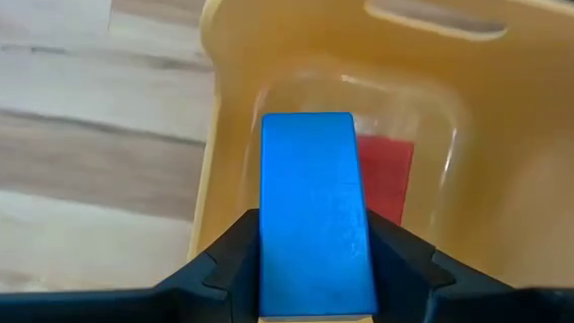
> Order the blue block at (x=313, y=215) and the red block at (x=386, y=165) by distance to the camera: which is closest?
blue block
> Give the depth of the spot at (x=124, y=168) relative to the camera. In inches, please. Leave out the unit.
6.7
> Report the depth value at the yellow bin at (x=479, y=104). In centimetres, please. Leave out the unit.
15.6
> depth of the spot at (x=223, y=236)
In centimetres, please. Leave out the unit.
8.3
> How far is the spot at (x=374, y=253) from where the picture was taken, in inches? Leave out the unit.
3.4
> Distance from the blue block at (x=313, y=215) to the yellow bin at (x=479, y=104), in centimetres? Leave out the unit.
11.4
